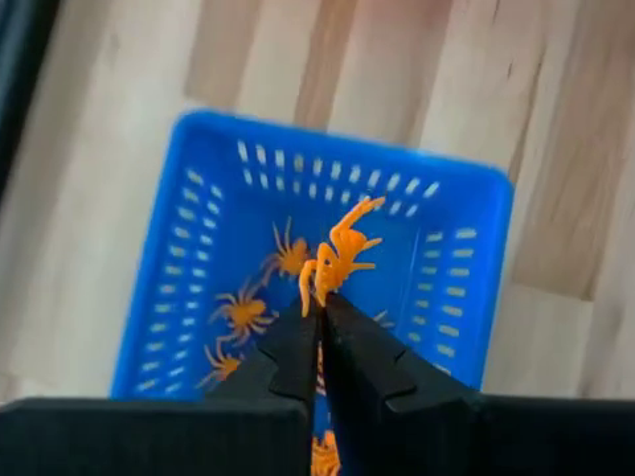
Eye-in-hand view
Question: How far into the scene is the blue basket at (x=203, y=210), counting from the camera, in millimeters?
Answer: 170 mm

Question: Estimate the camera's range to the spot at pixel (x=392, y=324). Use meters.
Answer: 0.192 m

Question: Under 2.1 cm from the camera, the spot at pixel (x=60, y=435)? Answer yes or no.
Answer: No

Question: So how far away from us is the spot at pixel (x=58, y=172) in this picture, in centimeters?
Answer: 19.7 cm

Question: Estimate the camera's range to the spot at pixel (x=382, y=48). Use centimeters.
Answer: 20.7 cm

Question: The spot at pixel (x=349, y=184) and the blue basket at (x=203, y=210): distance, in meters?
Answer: 0.059 m

